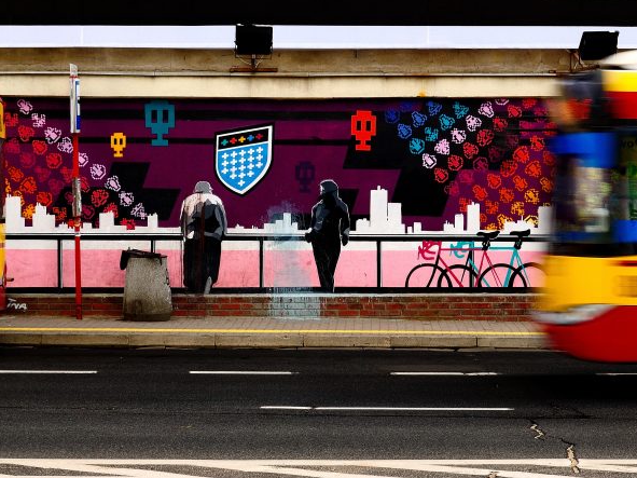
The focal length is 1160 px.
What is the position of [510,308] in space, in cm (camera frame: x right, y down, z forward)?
(295, 106, 1789)

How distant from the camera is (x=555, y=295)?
1061 centimetres

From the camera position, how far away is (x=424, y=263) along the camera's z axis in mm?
18422

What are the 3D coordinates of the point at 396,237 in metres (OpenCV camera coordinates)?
(1.23, -0.02, 18.45)

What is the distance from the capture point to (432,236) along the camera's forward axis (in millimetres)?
18439

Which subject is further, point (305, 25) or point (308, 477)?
point (305, 25)

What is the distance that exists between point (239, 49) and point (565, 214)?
28.6 ft

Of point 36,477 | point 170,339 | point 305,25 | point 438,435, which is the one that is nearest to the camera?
point 36,477

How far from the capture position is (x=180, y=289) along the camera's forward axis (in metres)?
18.5

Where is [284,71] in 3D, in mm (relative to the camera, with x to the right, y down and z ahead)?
(-543, -2629, 18276)

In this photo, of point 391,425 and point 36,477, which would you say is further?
point 391,425

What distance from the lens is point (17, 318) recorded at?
17.5m

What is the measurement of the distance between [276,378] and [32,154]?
26.5ft

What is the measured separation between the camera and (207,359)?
13.9 metres

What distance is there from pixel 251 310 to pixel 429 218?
125 inches

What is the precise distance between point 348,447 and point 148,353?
264 inches

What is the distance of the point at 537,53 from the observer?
716 inches

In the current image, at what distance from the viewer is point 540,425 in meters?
9.33

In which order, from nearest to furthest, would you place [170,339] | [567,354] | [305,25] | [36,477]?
1. [36,477]
2. [567,354]
3. [170,339]
4. [305,25]

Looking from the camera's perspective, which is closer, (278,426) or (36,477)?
(36,477)

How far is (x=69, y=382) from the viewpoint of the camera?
11690 millimetres

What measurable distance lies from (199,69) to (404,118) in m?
3.33

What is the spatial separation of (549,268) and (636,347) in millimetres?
1129
